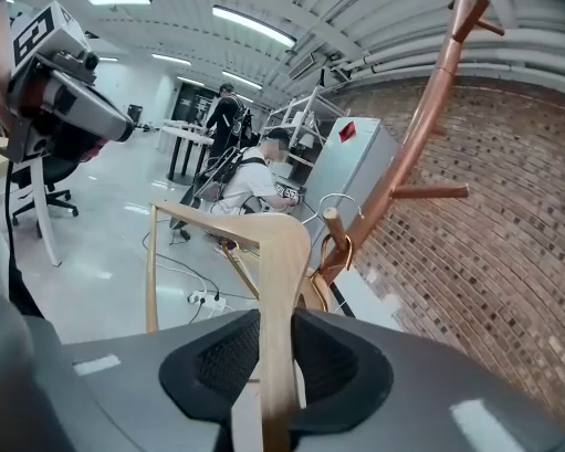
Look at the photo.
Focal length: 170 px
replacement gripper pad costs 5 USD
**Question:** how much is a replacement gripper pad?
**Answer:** 5 USD

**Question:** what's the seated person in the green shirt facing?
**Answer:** shirt is white, not green

**Question:** Estimate depth: the point at (328, 82).
**Answer:** around 2.44 m

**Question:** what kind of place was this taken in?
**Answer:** It's a bright indoor workspace with a shiny pale floor and ceiling strip lights.

**Question:** Is distance camera to the point at (325, 132) smaller than 4 m? (Y/N)
**Answer:** Y

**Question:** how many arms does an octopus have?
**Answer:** An octopus has eight arms.

**Question:** So how far away from us is the coat stand at (421, 143) in this picture?
**Answer:** around 0.17 m

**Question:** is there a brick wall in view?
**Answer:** Yes, there's a brick wall on the right side.

